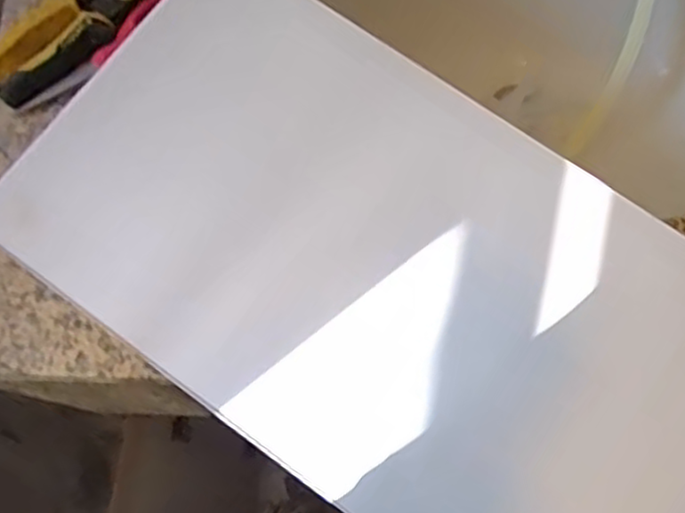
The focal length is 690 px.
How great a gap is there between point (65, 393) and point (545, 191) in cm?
47.9

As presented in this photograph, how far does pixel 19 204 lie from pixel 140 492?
15.56 inches

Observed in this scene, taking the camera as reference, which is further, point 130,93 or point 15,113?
point 15,113

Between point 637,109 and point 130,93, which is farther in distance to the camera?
point 637,109

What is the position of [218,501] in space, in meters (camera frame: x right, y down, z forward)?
(-0.204, 0.426, 1.199)

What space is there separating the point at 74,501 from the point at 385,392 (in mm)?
1071

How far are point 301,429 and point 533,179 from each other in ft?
0.837

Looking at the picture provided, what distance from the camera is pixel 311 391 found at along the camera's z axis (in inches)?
19.68

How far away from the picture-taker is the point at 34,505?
130.4cm

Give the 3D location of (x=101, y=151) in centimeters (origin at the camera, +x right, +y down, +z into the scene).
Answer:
(-16.9, -7.2, 56.1)

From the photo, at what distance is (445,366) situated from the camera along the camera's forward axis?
48.3 centimetres

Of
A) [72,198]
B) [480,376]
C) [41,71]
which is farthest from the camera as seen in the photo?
[41,71]

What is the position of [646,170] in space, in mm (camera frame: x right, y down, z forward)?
(337, -94, 736)

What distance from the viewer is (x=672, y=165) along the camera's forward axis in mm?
719

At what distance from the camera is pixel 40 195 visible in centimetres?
56.5

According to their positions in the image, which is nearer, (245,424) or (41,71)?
(245,424)

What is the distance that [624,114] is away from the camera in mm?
730

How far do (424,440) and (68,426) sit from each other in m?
0.938

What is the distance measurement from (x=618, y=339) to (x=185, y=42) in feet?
1.294

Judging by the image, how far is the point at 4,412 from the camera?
1131 millimetres

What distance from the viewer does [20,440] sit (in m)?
1.188

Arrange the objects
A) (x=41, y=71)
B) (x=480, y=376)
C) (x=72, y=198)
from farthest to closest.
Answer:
(x=41, y=71) > (x=72, y=198) > (x=480, y=376)

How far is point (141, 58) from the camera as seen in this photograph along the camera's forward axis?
59.3 cm
